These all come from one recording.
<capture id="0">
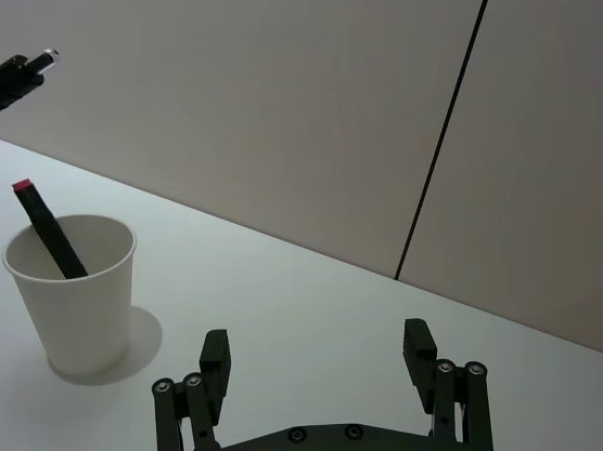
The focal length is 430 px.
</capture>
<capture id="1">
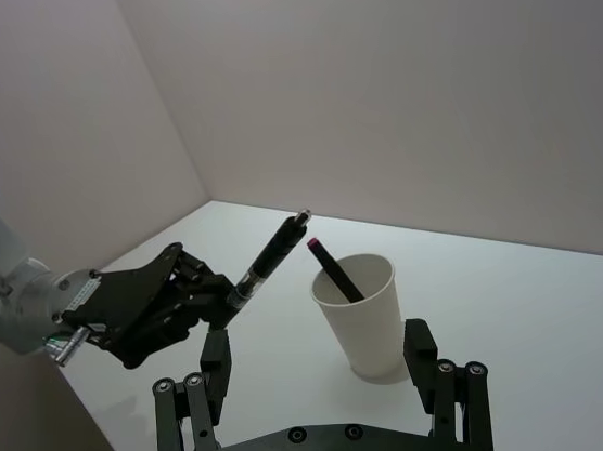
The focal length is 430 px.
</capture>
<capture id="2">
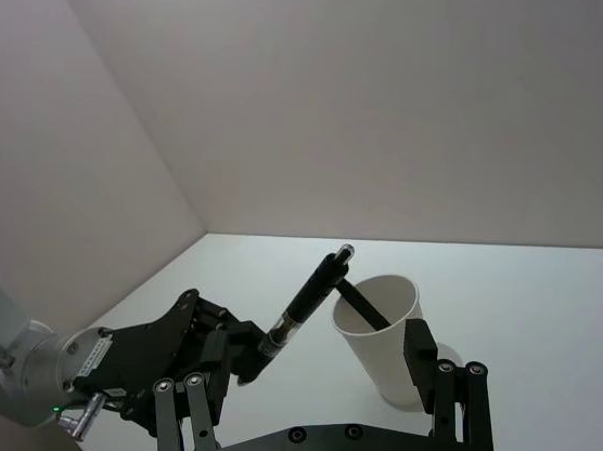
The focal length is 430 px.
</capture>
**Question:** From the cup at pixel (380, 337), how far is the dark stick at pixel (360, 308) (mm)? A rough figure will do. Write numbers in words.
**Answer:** Fifty-four millimetres.

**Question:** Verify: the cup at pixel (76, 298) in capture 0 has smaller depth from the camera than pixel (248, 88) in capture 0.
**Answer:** Yes.

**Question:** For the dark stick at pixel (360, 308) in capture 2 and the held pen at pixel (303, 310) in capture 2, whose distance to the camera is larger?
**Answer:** The dark stick.

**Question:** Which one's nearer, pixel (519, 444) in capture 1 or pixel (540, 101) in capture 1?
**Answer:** Pixel (519, 444) in capture 1.

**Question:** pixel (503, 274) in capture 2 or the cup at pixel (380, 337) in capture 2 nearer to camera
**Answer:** The cup at pixel (380, 337) in capture 2.

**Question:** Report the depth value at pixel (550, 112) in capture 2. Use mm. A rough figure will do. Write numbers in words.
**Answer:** Four hundred fifty millimetres.

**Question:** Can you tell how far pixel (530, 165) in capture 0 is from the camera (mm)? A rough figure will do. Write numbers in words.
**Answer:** Four hundred six millimetres.

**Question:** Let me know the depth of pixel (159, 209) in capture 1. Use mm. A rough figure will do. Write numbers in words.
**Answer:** One thousand forty-nine millimetres.

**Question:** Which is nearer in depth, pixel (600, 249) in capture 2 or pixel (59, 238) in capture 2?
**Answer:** Pixel (600, 249) in capture 2.

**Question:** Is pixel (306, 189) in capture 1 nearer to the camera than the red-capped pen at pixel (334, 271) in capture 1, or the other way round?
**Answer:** The red-capped pen at pixel (334, 271) in capture 1.

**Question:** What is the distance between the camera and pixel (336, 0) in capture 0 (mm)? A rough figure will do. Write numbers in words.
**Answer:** Four hundred four millimetres.

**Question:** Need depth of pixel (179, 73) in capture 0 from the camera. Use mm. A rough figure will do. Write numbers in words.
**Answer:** Five hundred eight millimetres.

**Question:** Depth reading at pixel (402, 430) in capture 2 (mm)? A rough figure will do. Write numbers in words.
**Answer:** Four hundred twenty-nine millimetres.

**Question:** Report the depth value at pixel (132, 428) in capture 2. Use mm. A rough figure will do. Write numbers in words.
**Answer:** Five hundred eighty-six millimetres.

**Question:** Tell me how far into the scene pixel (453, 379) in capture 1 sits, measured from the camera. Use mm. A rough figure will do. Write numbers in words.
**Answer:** One hundred forty-five millimetres.

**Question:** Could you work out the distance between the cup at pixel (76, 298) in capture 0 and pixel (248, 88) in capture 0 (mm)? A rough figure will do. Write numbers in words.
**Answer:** Two hundred ninety-two millimetres.

